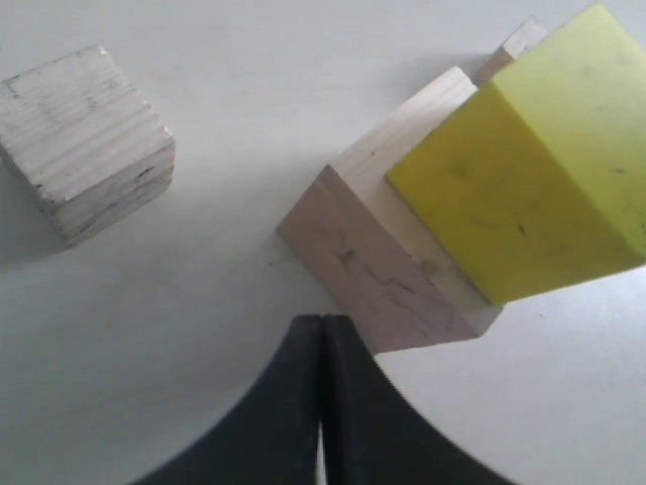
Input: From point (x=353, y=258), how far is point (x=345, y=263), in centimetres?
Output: 0.9 cm
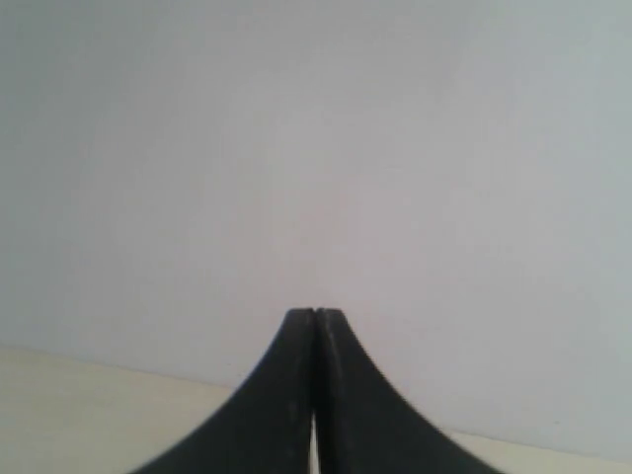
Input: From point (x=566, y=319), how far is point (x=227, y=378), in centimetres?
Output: 49.4 cm
